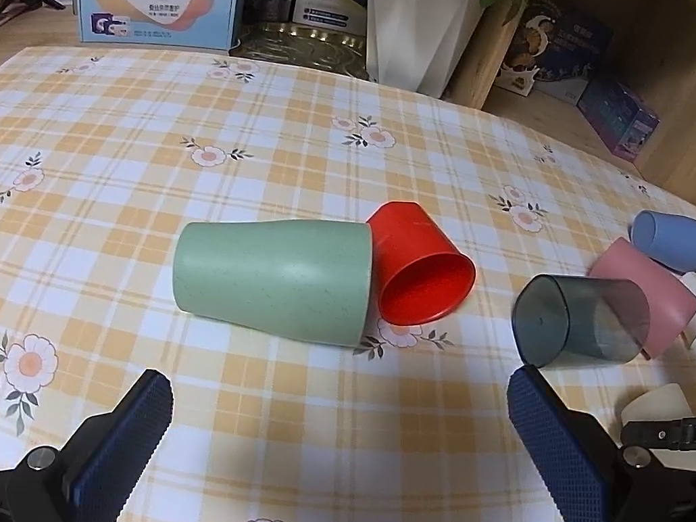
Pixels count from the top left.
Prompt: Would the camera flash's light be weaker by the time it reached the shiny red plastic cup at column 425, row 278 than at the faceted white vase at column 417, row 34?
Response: no

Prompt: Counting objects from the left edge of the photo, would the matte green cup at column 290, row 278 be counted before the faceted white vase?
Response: yes

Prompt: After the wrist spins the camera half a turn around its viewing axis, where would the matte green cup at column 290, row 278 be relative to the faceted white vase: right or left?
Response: right

